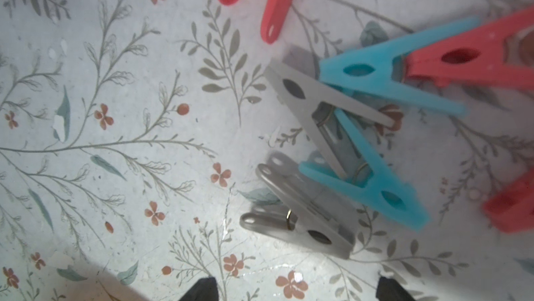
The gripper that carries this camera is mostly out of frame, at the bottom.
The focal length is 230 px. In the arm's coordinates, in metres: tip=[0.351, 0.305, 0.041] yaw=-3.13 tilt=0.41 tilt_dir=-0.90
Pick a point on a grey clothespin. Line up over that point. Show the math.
Grey clothespin: pixel (300, 225)
Where the gripper would land: (309, 261)
Error right in the image ≈ -0.002 m
Error up in the image ≈ 0.024 m
Image right, in the arm's axes = (cos(yaw), sin(yaw)) = (cos(-3.13), sin(-3.13)) = (-1.000, -0.012)
Image up, in the arm's axes = (-sin(yaw), cos(yaw)) = (0.012, -1.000)
Move = error right × image right + error up × image up = -0.002 × (-1.000, -0.012) + 0.024 × (0.012, -1.000) = (0.002, -0.024) m
New position = tip + move = (0.351, 0.305) + (0.002, -0.024) = (0.353, 0.281) m
Length of the move = √(0.002² + (-0.024)²) = 0.024 m
Already lined up (within 0.02 m)? 0.024 ≥ 0.02, so no
